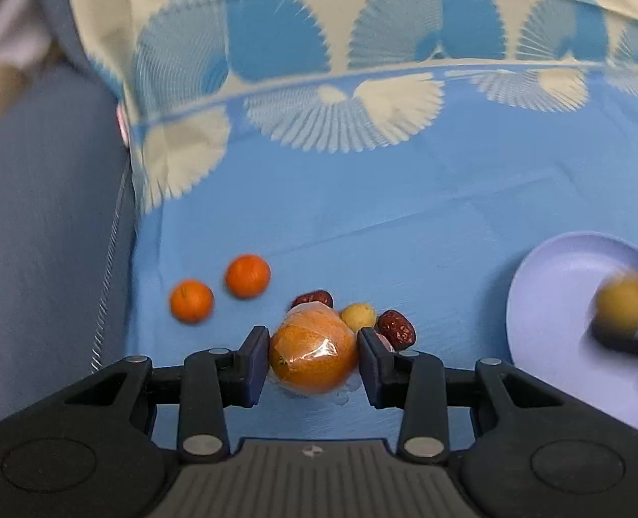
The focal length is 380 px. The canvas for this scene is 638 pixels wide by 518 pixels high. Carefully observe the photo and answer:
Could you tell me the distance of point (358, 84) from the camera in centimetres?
49.4

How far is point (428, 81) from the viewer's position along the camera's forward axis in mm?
490

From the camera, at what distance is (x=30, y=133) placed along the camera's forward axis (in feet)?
0.952

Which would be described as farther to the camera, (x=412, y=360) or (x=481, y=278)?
(x=481, y=278)

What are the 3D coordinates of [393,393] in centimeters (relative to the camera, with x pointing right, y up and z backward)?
(2.1, -3.8, -10.0)

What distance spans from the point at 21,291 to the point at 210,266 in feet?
0.607

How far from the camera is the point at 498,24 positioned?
0.472 metres

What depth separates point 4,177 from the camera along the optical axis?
24.0 cm

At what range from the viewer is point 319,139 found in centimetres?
45.0

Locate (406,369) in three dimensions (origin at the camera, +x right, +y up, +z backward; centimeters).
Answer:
(2.5, -3.2, -10.4)

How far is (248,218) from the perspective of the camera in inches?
15.28

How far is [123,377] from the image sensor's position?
0.278 feet

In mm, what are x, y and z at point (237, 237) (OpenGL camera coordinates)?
(-82, 21, -373)

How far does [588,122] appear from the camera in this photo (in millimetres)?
421

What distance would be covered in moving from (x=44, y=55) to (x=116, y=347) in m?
0.445

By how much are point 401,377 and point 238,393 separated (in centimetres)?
4.7

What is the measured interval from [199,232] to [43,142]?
0.195m

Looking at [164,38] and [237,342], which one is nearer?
[237,342]

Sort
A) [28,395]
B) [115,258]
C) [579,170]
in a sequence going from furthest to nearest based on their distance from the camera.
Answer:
[579,170], [115,258], [28,395]

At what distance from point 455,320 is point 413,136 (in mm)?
246

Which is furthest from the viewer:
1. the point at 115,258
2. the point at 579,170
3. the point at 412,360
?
the point at 579,170

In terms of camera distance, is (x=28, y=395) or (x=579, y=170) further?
(x=579, y=170)

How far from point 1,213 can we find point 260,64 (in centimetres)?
36.9
